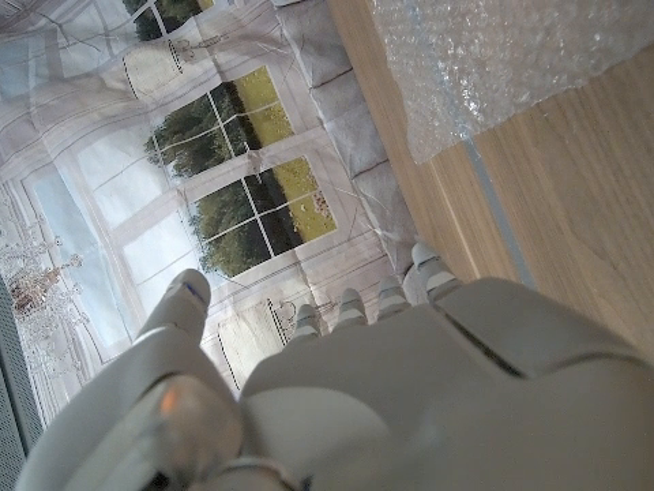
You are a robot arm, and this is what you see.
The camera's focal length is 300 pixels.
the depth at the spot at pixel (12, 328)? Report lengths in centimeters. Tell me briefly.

114.6 centimetres from the camera.

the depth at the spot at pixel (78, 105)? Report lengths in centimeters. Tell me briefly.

58.0 centimetres from the camera.

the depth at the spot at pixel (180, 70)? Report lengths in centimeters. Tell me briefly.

60.3 centimetres from the camera.

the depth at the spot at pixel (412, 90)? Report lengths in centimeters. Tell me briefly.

38.2 centimetres from the camera.

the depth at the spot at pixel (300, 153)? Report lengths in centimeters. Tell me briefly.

57.8 centimetres from the camera.

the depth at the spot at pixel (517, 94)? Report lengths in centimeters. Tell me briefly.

22.9 centimetres from the camera.

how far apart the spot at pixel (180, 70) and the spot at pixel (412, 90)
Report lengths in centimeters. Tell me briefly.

approx 48.6 centimetres

